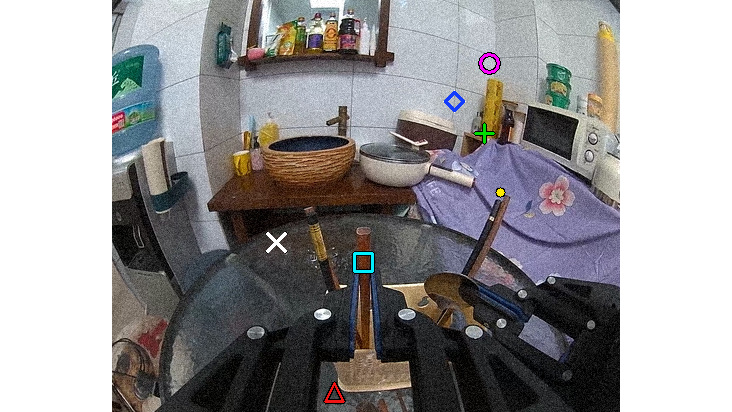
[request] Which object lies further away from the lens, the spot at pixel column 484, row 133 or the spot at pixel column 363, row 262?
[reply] The spot at pixel column 484, row 133
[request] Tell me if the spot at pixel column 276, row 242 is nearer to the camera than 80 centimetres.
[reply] Yes
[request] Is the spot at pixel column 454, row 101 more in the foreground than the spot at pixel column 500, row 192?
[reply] No
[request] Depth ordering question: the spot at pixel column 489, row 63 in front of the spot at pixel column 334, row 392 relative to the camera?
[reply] No
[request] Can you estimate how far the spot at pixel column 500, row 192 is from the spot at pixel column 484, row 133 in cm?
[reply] 47.0 centimetres
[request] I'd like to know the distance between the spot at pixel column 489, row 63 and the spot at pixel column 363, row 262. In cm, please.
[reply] 151.8 centimetres
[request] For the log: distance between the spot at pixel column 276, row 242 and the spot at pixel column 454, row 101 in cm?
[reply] 119.8 centimetres
